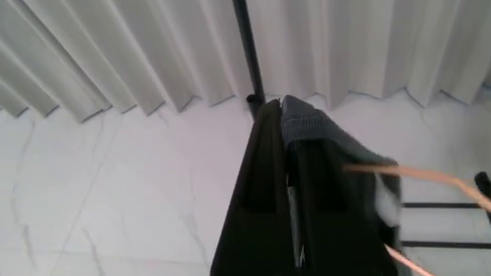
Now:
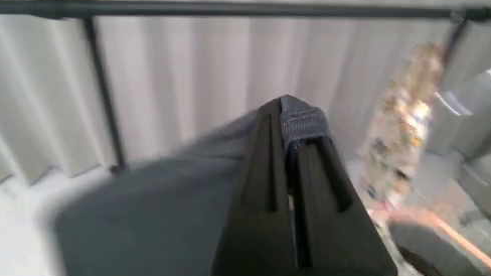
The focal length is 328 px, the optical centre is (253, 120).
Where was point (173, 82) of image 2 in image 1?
[308, 6]
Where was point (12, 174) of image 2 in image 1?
[164, 102]
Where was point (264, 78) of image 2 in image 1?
out of view
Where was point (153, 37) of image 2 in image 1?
out of view
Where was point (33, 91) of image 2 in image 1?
[175, 24]
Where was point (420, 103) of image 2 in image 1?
out of view
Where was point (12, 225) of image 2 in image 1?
[167, 146]
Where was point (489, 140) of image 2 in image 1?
out of view
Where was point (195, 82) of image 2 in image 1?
[333, 4]
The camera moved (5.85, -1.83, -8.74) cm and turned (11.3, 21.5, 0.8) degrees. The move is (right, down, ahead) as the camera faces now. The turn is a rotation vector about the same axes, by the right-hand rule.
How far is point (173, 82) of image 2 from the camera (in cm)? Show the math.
Match in image 1: (308, 6)
Lens distortion: small
With the camera's turn undone = (308, 6) rotated by (-11.3, -21.5, -0.8) degrees = (182, 75)
Parallax in x = 182 - 173 = 9 px, too small to triangulate
Depth by eye: about 131.9 cm
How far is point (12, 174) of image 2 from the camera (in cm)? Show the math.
Match in image 1: (164, 102)
Lens distortion: small
With the camera's turn undone = (164, 102) rotated by (-11.3, -21.5, -0.8) degrees = (7, 173)
Parallax in x = 7 - 12 = -5 px, too small to triangulate
Depth by eye: about 150.3 cm
